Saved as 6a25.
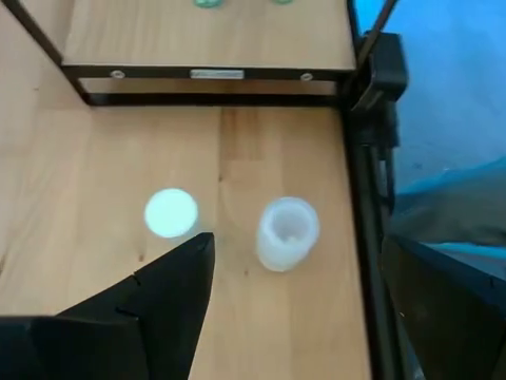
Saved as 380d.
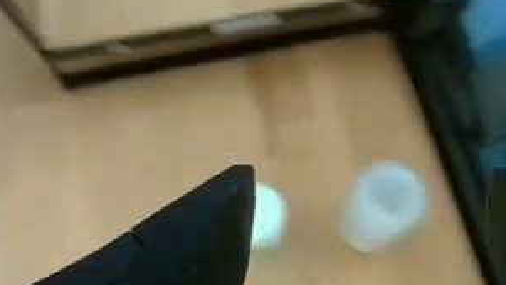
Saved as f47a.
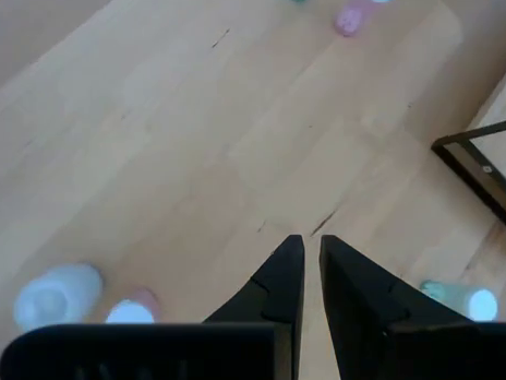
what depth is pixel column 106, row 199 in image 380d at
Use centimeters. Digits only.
30.4

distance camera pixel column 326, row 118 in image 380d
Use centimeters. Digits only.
32.3

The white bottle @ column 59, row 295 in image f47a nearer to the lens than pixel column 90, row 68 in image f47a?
Yep.

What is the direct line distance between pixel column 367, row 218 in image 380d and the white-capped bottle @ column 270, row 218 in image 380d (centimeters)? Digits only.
4.7

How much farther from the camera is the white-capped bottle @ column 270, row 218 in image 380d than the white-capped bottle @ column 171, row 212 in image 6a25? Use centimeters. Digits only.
6.0

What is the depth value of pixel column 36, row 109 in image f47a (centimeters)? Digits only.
25.9

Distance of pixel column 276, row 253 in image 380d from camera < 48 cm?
Yep.

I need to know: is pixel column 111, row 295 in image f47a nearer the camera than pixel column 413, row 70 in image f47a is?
Yep.

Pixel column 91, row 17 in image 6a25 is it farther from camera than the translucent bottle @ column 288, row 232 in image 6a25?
Yep.

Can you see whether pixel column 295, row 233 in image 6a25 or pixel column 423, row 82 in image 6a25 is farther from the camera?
pixel column 423, row 82 in image 6a25

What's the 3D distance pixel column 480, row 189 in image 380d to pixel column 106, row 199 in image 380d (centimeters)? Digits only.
20.9

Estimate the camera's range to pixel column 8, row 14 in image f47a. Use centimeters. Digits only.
26.0

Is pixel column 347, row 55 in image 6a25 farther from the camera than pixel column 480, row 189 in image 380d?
Nope.

